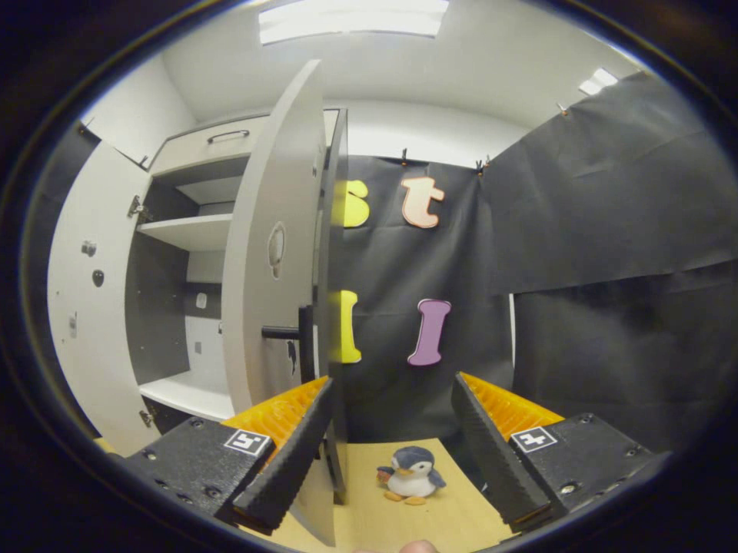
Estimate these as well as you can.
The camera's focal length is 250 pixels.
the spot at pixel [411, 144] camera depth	117.0 cm
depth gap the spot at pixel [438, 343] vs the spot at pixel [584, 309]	44.5 cm
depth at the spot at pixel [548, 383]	58.6 cm
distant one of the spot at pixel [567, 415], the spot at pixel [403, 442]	the spot at pixel [403, 442]
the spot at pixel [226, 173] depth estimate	49.8 cm
